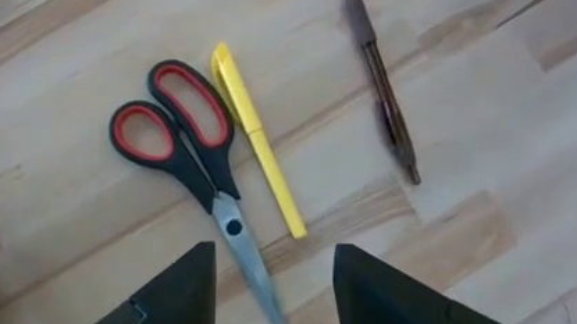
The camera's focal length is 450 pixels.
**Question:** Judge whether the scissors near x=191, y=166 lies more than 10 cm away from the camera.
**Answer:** yes

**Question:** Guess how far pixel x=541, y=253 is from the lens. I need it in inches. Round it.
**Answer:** 13 in

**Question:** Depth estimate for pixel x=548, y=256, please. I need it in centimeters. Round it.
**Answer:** 32 cm

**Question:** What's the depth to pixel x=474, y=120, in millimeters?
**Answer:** 322 mm

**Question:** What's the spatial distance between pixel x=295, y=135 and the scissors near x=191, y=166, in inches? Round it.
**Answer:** 3 in

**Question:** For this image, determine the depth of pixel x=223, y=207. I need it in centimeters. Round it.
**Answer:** 29 cm

